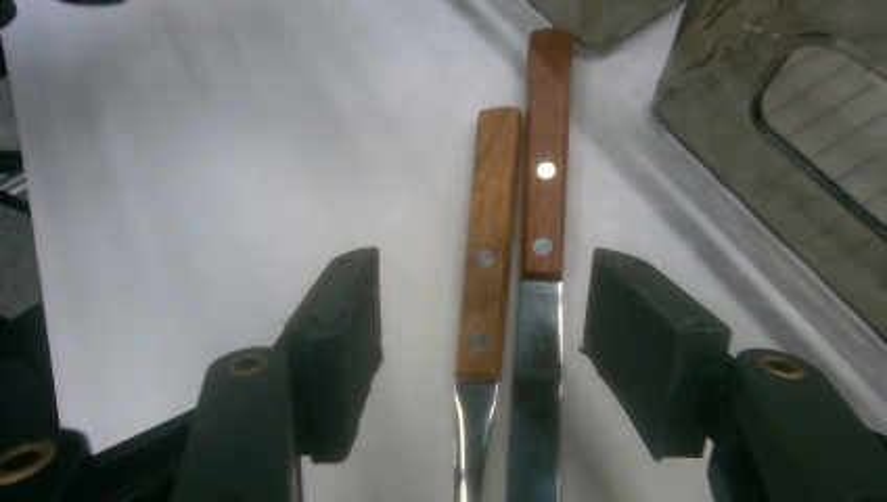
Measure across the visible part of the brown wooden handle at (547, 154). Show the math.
True size ≈ 1.3 cm
Edges: (528, 153), (566, 155)
Apparent size = √((566 − 528)² + (155 − 153)²) = 38 px
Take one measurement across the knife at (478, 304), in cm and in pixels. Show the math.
True size ≈ 1.3 cm
Edges: (463, 303), (505, 306)
Apparent size = √((505 − 463)² + (306 − 303)²) = 42 px
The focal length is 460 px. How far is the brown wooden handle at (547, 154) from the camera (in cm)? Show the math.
Depth = focal length × true size / apparent size = 460 × 1.3 / 38 = 15.7 cm
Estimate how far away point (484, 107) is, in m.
0.181
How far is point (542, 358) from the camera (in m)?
0.138
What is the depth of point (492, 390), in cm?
13.3
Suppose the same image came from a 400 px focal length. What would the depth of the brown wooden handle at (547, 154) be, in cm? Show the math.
Depth = focal length × true size / apparent size = 400 × 1.3 / 38 = 13.7 cm
